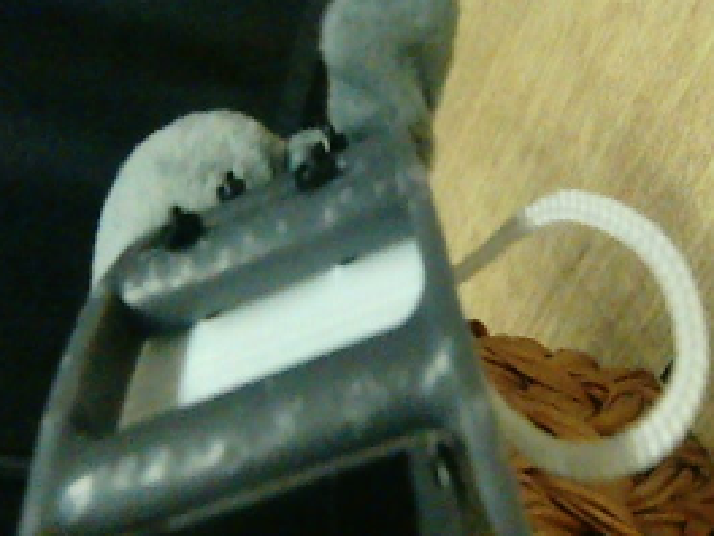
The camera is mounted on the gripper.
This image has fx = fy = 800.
What depth does the camera see pixel x=701, y=209 at? Answer in inches. Leave out the unit. Answer: 9.2
From the camera, how far is pixel x=98, y=1? Answer in inches. Leave out the unit. Answer: 17.5
Depth estimate for pixel x=712, y=77, please. Answer in inches. Leave out the unit. Answer: 9.1
How far from the camera would you say pixel x=563, y=334 is? Answer in inches. Leave out the unit. Answer: 11.7
